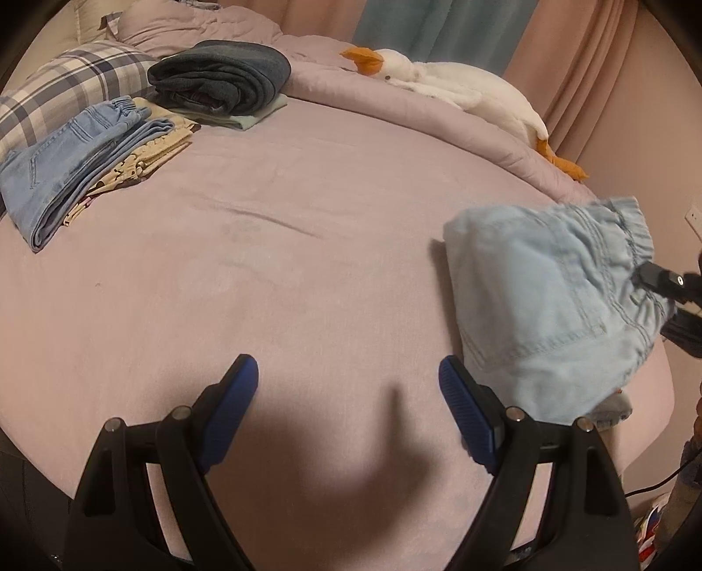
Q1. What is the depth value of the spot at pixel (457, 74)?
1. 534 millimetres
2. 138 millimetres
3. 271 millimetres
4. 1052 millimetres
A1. 1.

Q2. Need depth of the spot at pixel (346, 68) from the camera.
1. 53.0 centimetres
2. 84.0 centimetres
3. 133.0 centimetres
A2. 1.

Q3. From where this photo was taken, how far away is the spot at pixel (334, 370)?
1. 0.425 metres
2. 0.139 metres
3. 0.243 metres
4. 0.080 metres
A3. 2.

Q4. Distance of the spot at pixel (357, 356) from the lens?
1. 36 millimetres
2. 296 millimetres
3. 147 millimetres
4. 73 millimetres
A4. 3.

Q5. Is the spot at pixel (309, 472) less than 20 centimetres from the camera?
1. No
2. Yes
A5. 2.

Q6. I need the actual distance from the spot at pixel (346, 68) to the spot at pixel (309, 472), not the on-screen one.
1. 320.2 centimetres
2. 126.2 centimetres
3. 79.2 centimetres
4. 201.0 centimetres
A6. 3.

